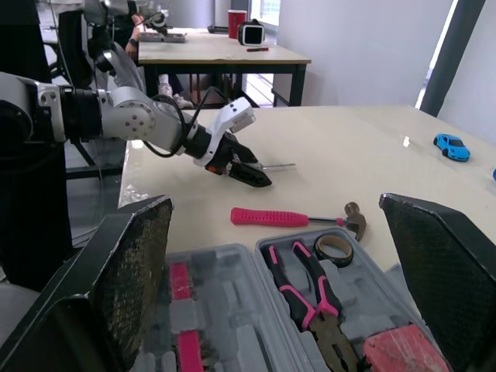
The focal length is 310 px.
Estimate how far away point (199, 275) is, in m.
0.310
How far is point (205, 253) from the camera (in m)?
0.322
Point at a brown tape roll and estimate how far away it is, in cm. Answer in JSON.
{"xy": [331, 240], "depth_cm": 35.4}
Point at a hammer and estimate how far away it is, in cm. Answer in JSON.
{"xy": [242, 216], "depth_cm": 38.7}
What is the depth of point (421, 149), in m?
0.620
